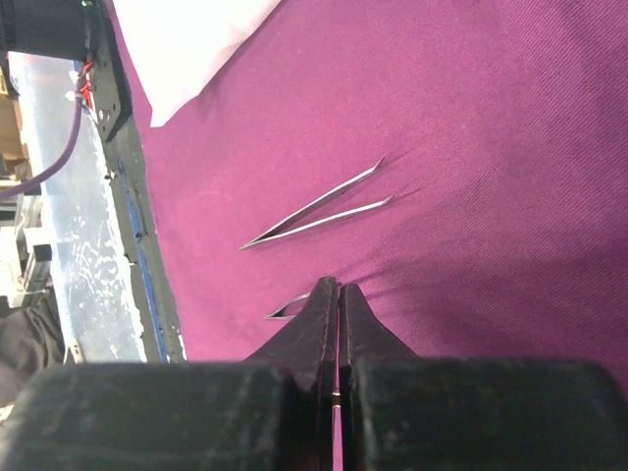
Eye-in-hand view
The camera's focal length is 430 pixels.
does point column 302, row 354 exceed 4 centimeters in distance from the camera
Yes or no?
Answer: yes
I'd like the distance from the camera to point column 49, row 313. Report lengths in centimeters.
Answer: about 105.9 centimeters
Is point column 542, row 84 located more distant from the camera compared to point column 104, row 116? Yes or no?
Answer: no
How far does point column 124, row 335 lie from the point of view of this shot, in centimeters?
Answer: about 45.3 centimeters
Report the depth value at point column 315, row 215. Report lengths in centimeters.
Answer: about 18.7 centimeters
